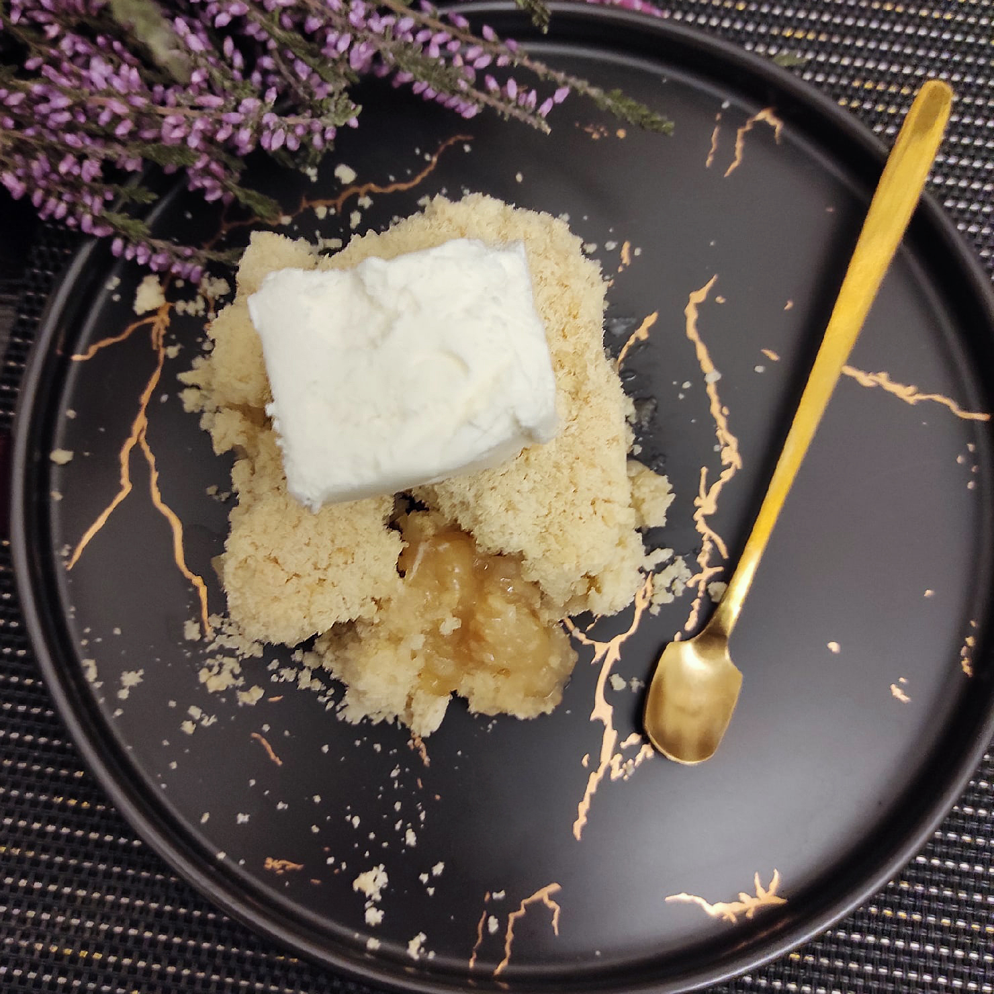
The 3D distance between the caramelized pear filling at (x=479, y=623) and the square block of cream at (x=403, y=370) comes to 6 cm.
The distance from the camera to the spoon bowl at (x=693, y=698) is 20 cm.
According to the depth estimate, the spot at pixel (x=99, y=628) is 20 cm from the camera.
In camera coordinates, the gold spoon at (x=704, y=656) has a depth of 20 cm.
